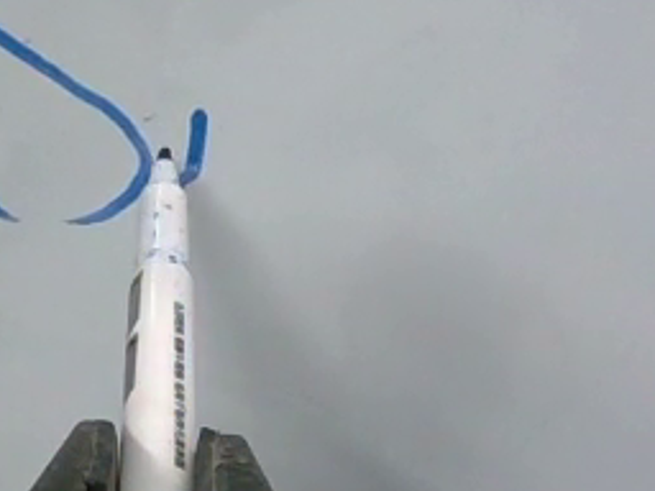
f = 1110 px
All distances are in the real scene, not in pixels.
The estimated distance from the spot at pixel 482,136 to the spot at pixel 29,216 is 87 mm.
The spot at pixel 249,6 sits 193 mm from the camera.
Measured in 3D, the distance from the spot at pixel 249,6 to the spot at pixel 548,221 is 74 mm.
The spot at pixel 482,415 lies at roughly 251 mm from the camera.
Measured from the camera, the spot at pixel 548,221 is 223 mm away.
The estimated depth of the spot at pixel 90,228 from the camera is 215 mm.
